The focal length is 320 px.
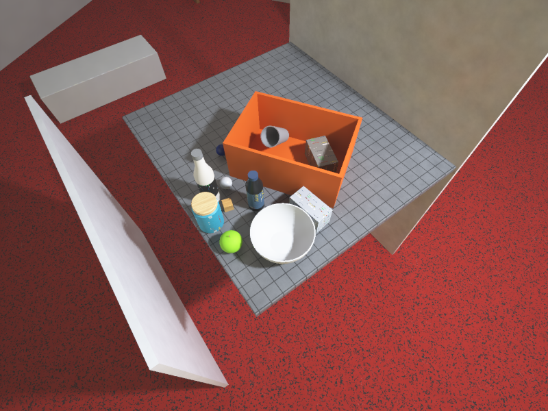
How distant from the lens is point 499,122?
2.33 meters

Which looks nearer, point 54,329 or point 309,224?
point 309,224

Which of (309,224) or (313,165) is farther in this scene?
(313,165)

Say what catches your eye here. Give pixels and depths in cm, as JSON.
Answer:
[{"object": "jar", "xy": [207, 212], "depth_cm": 90.7}, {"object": "bottle", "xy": [204, 175], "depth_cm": 93.7}, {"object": "ball", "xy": [225, 183], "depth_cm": 106.6}, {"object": "cube", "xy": [227, 205], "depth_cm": 102.8}]

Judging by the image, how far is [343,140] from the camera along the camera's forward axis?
112.9 centimetres

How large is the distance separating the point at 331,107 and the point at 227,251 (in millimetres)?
751

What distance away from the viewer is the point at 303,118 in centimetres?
111.7

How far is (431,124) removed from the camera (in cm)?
112.8

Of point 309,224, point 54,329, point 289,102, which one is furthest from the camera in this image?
point 54,329

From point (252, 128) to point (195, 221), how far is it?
0.40 m

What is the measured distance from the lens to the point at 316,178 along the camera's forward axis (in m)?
0.95

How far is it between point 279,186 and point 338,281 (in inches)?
34.67

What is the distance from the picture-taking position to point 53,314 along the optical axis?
1.66 m

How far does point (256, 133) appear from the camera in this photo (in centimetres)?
122.5

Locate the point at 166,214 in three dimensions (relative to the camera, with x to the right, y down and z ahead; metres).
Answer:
(-0.666, 0.053, 1.968)

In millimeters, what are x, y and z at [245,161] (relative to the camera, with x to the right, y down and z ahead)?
(-91, -142, 1018)

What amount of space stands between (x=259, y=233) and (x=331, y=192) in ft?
0.84

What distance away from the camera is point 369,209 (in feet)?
3.43
